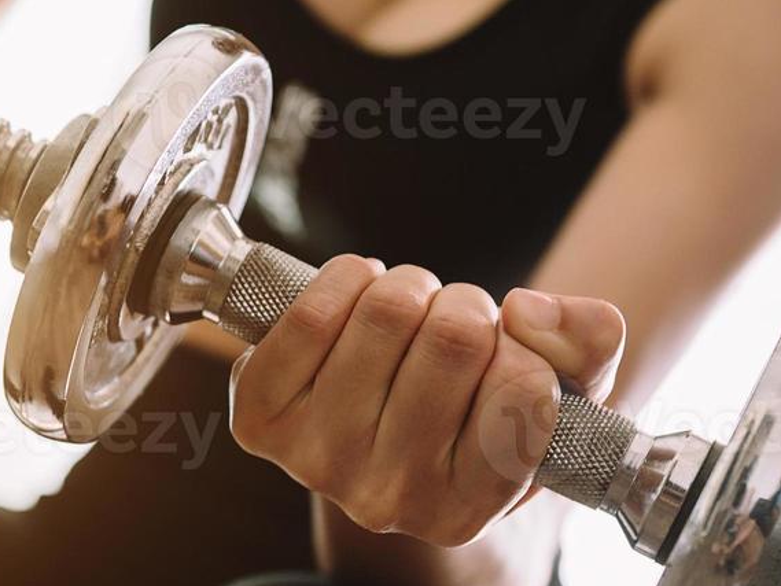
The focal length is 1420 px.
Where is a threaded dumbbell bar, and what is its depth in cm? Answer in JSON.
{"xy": [573, 450], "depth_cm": 38.8}
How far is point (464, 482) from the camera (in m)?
0.403
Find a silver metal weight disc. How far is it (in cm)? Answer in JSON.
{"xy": [729, 523], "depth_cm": 36.0}
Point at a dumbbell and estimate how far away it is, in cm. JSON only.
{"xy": [662, 490], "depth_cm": 37.5}
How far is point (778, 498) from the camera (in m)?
0.360
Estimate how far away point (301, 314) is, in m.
0.405
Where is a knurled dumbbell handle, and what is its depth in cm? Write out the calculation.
Position in the image: (573, 430)
Edge pixels: (229, 280), (622, 467)
Apparent span = √((622 - 229)² + (467 - 280)²) = 435 px
Actual span ≈ 11.9 cm
Distance = focal length · actual span / apparent span = 1420 · 11.9 / 435 = 38.8 cm
